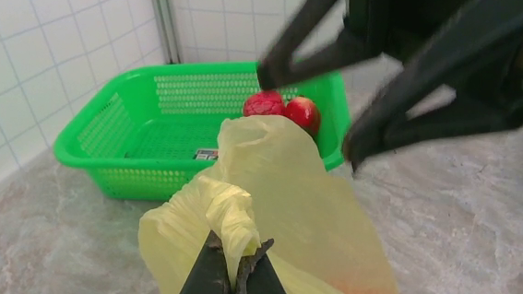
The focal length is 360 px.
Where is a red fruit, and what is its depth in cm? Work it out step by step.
Pixel: (266, 102)
Opposite edges: (244, 103), (283, 102)
Span in the image = sqrt((283 - 244)**2 + (103 - 102)**2) = 39 px
Actual span ~ 6.0 cm
Depth = focal length * actual span / span in the image = 360 * 6.0 / 39 = 55.4 cm
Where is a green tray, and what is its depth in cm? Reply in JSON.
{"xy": [136, 137], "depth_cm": 61.9}
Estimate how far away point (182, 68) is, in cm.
61.8
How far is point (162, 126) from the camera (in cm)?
64.0
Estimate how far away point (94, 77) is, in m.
0.74
